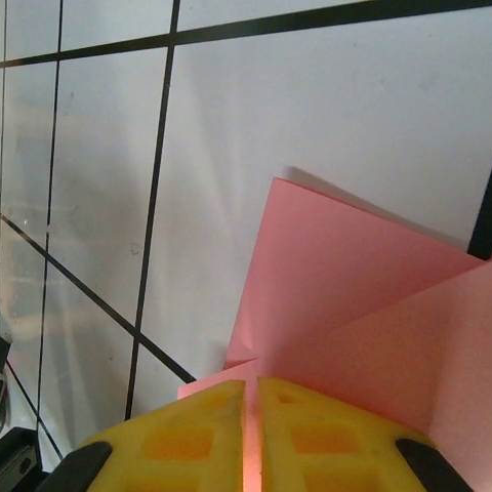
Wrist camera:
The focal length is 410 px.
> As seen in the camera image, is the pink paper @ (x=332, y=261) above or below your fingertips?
above
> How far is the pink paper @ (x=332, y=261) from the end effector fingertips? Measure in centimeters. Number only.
3.7
